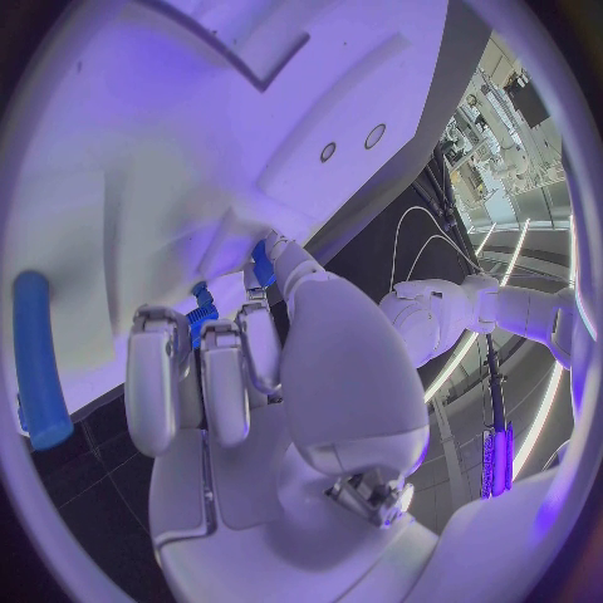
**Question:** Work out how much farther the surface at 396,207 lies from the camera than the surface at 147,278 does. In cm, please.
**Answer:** 48.6

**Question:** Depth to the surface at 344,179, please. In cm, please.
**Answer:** 14.2

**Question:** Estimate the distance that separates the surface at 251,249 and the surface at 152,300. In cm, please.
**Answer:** 8.4

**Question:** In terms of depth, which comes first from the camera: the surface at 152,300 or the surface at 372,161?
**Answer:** surface at 152,300

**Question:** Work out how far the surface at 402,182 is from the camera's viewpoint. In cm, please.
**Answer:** 35.2

